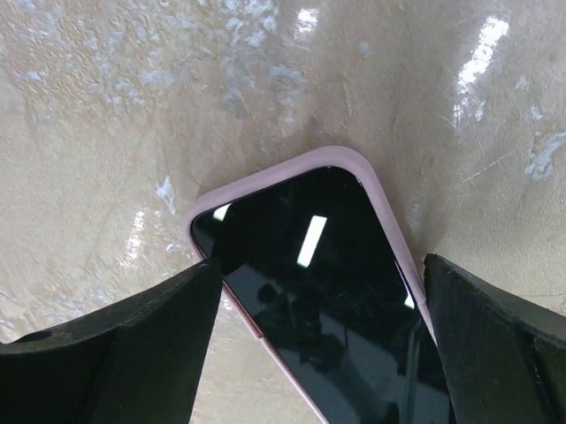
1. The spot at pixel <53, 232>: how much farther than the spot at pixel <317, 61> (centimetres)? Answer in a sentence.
The spot at pixel <53, 232> is 4.9 cm farther back.
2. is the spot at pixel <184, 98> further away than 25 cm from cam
no
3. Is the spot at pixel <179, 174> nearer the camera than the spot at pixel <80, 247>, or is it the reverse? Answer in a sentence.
That would be the spot at pixel <179, 174>.
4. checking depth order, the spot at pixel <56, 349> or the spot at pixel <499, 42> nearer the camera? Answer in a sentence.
The spot at pixel <56, 349> is nearer.
